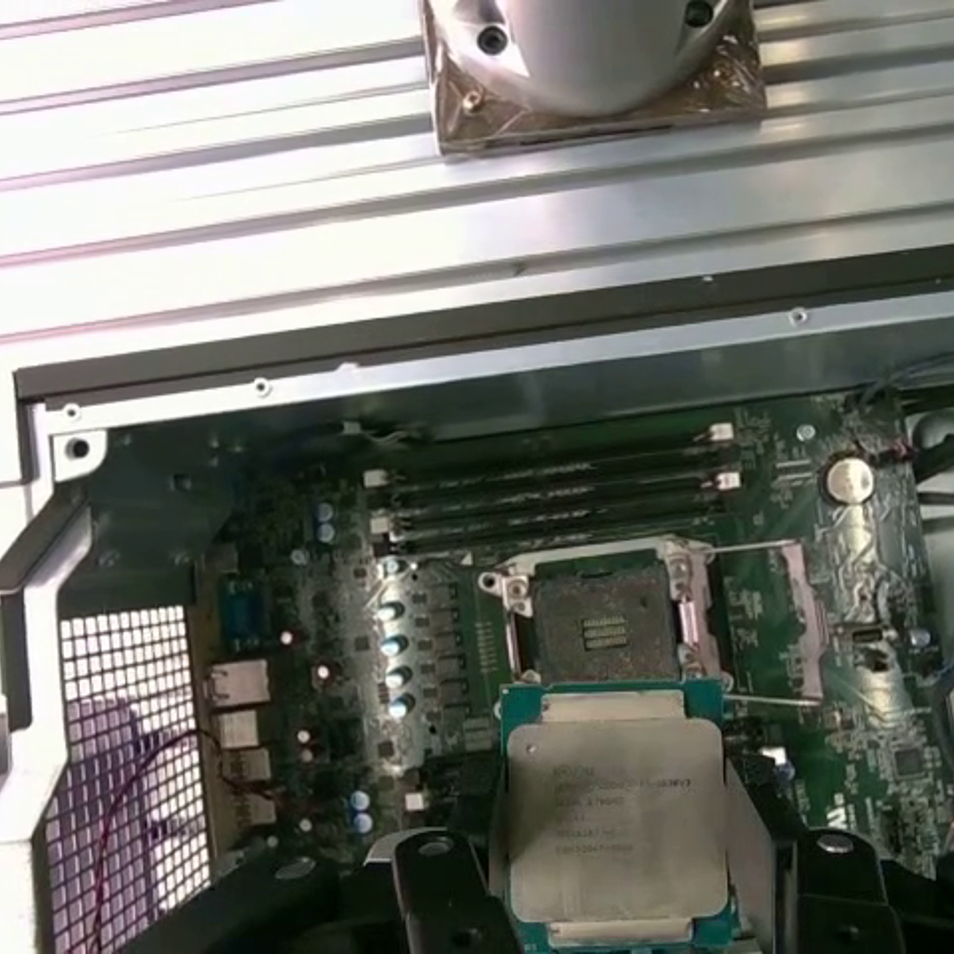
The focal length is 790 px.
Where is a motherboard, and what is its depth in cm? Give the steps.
Pixel: (398, 575)
Endpoints: (210, 670), (932, 630)
Size in the image = √((932 − 210)² + (670 − 630)²) = 723 px
Real size ≈ 30.1 cm
Depth = focal length × real size / size in the image = 790 × 30.1 / 723 = 32.9 cm
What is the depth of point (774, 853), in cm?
11.7
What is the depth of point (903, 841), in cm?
33.2
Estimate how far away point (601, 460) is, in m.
0.345
